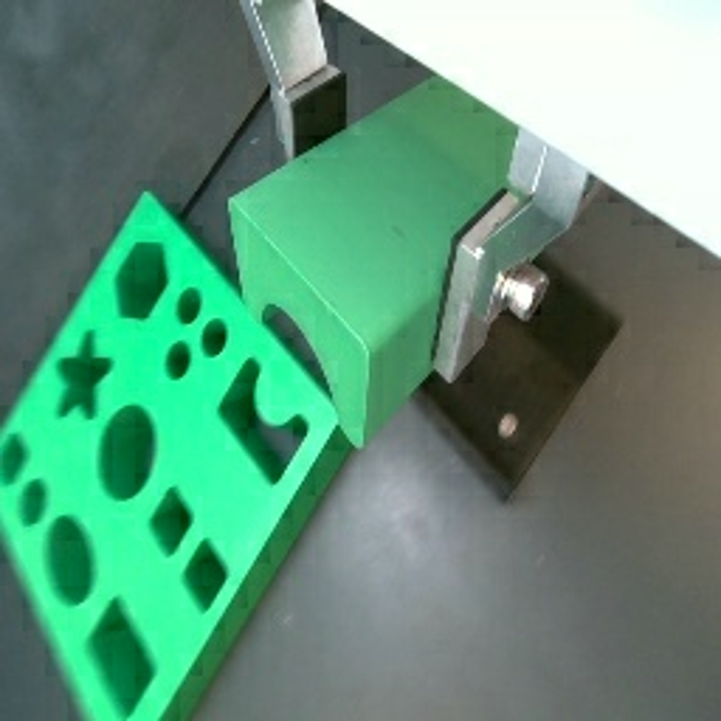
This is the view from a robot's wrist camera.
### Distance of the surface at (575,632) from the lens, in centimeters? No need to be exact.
27 centimeters

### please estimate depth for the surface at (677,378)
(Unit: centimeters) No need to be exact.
27 centimeters

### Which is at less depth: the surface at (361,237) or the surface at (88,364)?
the surface at (361,237)

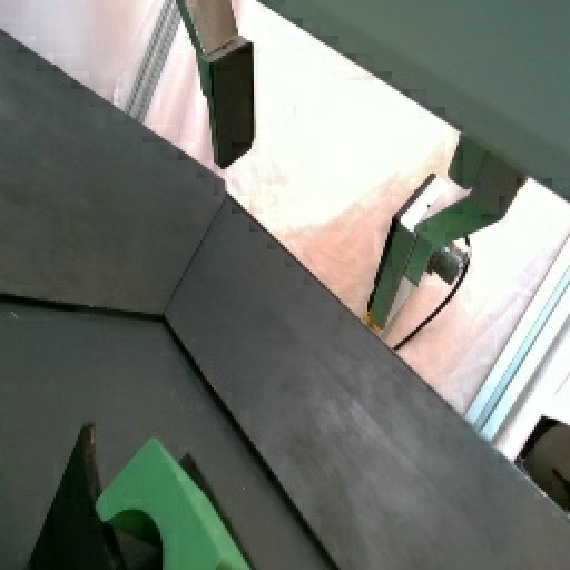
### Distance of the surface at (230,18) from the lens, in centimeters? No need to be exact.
13 centimeters

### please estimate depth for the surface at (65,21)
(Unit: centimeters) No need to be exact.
85 centimeters

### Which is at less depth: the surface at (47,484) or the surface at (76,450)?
the surface at (76,450)

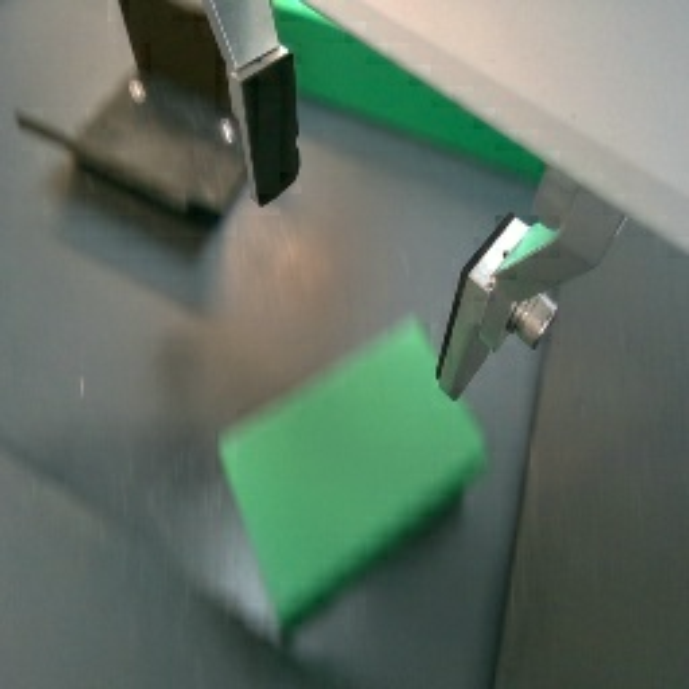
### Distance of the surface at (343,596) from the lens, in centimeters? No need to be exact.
19 centimeters

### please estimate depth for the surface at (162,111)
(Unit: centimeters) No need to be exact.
30 centimeters

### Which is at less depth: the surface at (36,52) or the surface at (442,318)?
the surface at (442,318)

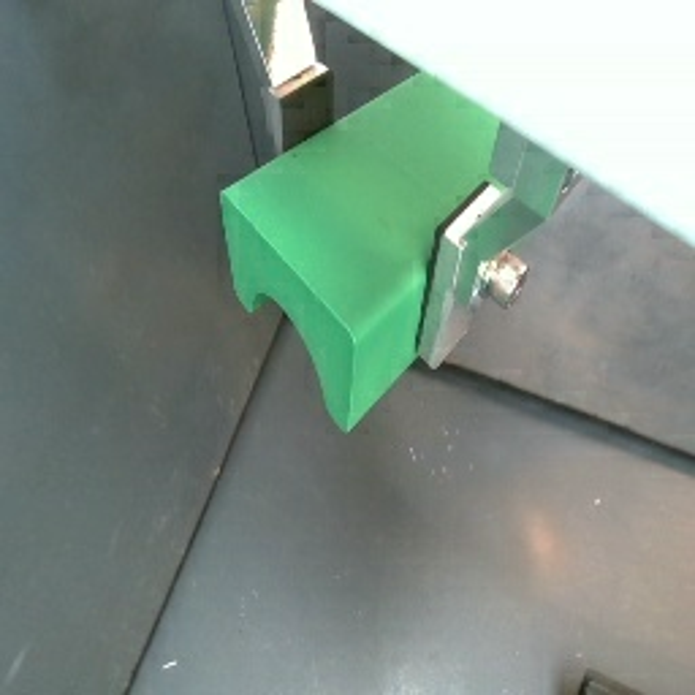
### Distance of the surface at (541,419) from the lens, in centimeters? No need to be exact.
28 centimeters

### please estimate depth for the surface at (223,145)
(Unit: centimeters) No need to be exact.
28 centimeters

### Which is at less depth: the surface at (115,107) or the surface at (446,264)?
the surface at (446,264)

